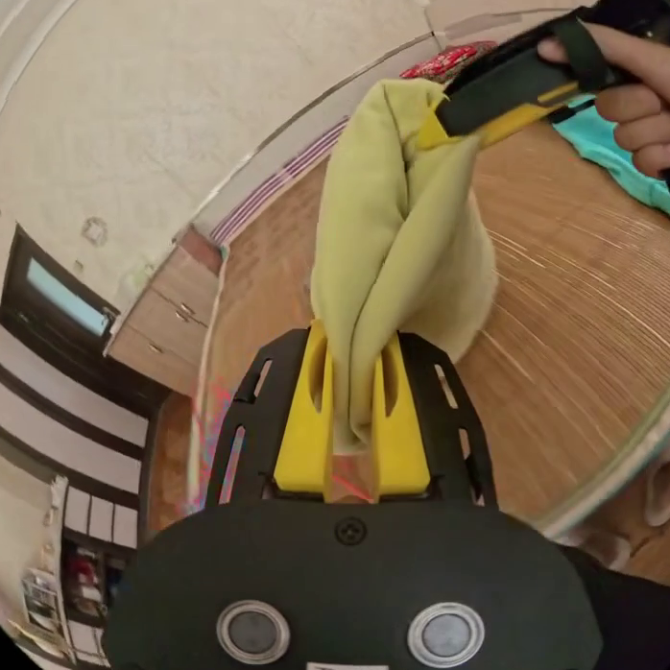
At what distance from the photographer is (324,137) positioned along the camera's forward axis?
1.492 m

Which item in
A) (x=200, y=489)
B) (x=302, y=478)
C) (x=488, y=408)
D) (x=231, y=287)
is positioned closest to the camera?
(x=302, y=478)

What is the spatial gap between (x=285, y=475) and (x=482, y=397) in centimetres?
28.7

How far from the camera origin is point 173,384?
1942mm

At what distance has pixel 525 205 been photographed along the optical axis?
0.388 meters

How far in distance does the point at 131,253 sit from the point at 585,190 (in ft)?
8.154

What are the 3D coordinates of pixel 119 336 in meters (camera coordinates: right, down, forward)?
(-1.559, 0.028, 1.609)

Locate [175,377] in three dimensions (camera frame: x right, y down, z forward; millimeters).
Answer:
(-1255, 340, 1914)

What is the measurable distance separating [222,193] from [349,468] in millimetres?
1882

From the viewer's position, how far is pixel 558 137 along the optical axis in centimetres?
41.1

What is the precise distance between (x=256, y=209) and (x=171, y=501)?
224.9 cm

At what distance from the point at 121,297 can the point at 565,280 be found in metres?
2.646

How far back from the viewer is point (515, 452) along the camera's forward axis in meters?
0.230

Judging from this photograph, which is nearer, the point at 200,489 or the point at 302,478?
the point at 302,478

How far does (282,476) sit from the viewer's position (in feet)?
0.214

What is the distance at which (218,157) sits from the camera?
1482mm

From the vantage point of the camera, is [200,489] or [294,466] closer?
[294,466]

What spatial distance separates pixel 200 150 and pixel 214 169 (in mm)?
173

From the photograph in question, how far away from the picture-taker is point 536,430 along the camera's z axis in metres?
0.224

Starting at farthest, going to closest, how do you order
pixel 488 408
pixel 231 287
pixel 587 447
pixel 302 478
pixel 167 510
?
pixel 167 510
pixel 231 287
pixel 488 408
pixel 587 447
pixel 302 478

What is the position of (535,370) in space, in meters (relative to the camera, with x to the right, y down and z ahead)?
(0.229, 0.043, 0.256)

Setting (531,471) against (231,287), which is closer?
(531,471)

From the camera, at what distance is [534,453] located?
0.213 m
